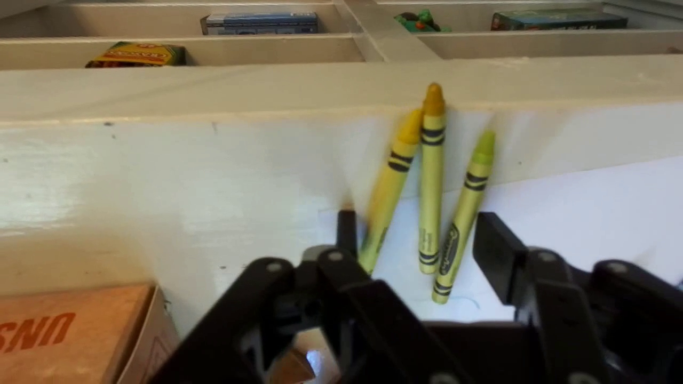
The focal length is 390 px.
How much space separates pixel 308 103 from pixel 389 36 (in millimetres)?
268

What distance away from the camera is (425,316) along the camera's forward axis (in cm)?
21.1

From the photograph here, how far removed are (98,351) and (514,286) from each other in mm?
150

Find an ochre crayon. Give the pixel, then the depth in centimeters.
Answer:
[432,186], 15.3 centimeters

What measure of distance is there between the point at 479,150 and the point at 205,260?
0.406ft

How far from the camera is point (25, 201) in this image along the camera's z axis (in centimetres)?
14.5

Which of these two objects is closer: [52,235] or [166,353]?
[52,235]

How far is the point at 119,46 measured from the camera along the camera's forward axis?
452 millimetres

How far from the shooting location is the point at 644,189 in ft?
0.580

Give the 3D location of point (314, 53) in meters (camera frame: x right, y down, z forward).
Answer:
(-0.040, -0.182, 0.509)

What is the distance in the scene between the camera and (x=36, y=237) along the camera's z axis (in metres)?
0.155

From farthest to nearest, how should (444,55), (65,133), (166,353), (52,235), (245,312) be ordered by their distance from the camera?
(444,55)
(166,353)
(52,235)
(65,133)
(245,312)

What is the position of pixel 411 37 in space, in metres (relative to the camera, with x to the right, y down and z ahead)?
(0.064, -0.148, 0.372)

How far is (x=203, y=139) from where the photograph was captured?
139 millimetres

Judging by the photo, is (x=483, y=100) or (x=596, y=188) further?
(x=596, y=188)

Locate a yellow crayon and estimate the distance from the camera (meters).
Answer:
(389, 186), 0.154 meters

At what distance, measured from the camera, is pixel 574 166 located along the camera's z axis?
16.5 cm

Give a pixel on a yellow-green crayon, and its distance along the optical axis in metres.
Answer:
(465, 213), 0.164 metres

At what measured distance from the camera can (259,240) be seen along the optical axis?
0.168 metres

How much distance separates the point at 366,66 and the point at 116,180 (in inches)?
4.55
